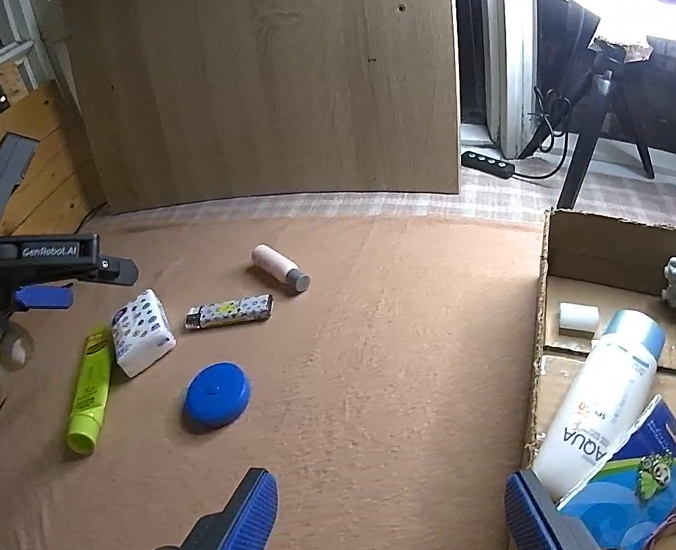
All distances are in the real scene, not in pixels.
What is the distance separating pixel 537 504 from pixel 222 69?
20.48 inches

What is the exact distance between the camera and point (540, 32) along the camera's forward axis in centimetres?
40.0

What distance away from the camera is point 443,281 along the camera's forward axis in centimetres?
33.8

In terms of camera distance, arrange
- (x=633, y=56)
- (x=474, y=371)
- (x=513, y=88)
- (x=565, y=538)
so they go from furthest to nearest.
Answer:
1. (x=513, y=88)
2. (x=633, y=56)
3. (x=474, y=371)
4. (x=565, y=538)

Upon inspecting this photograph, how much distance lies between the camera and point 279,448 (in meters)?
0.255

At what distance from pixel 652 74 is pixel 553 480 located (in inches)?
20.68

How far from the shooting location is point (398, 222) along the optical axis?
16.23 inches

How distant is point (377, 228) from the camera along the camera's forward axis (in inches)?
16.27

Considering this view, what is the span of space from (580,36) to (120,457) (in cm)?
58.7

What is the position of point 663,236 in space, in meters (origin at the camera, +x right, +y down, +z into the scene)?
(0.244, -0.045, 0.249)

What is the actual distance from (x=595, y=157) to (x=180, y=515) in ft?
1.947

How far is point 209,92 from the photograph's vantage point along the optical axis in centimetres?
47.5

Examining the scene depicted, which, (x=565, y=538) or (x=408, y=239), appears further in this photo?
(x=408, y=239)

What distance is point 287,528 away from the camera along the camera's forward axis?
0.211 meters

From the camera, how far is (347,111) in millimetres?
435

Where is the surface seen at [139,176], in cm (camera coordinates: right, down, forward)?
(-30.5, -16.4, 58.1)

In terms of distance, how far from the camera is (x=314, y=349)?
0.312m

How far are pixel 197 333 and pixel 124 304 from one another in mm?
137

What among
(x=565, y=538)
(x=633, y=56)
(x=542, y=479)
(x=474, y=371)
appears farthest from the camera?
(x=633, y=56)

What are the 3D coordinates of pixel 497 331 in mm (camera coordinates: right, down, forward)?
(116, 39, 287)

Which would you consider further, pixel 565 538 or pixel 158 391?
pixel 158 391

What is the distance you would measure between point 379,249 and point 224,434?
0.213m

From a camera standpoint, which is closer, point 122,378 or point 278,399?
point 278,399
